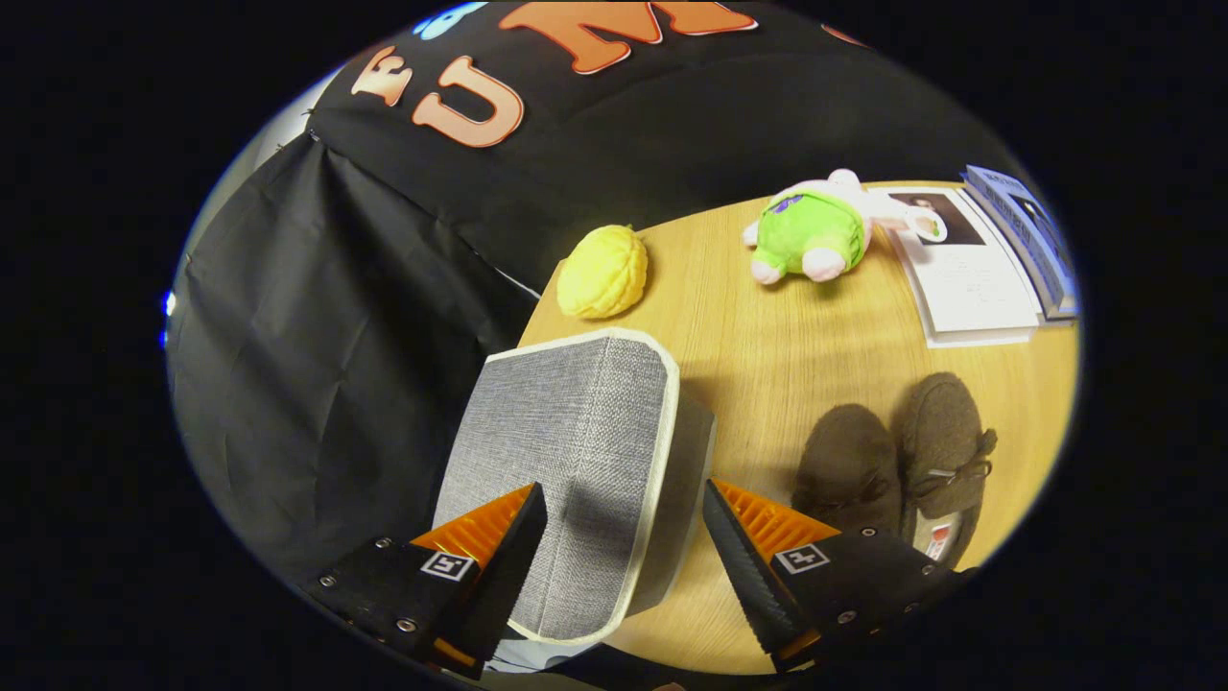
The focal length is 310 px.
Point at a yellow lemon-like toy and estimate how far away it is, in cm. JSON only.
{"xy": [603, 272], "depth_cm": 42.9}
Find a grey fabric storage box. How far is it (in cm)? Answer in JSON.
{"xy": [566, 461], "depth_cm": 15.5}
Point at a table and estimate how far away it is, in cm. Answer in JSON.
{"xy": [767, 335], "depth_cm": 32.7}
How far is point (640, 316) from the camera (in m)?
0.474
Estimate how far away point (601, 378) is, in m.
0.172
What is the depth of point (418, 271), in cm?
73.8
